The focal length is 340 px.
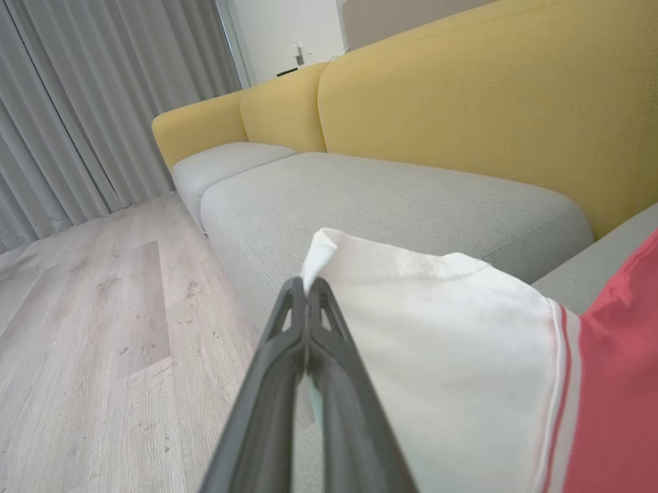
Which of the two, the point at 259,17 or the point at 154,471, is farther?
the point at 259,17

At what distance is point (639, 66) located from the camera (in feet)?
1.72

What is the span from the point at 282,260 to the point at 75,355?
0.98 meters

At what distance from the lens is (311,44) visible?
1.85m

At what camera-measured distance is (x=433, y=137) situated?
92.0cm

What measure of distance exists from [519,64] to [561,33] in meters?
0.08

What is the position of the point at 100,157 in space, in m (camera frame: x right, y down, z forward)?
(-1.990, -0.779, 2.777)

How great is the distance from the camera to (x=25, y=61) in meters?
2.37

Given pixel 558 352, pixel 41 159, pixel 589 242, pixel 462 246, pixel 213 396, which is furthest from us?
pixel 41 159

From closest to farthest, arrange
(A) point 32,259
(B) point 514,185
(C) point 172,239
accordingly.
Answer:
(B) point 514,185 → (C) point 172,239 → (A) point 32,259

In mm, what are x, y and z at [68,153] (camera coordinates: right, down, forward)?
(-2190, -795, 2652)

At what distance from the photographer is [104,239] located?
2217 mm

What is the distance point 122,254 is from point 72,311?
56.6 centimetres

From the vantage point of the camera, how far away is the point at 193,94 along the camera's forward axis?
3001 millimetres

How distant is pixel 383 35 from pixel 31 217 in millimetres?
3073

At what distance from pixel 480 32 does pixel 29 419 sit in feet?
4.91

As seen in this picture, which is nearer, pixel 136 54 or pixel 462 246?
pixel 462 246

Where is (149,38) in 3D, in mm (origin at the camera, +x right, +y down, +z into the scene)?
(-1504, -1761, 2728)

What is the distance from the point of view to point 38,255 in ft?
7.44

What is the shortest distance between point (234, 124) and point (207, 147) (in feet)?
0.85

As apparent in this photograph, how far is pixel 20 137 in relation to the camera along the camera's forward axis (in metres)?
2.49

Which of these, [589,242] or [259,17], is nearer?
[589,242]

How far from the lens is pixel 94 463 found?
677mm
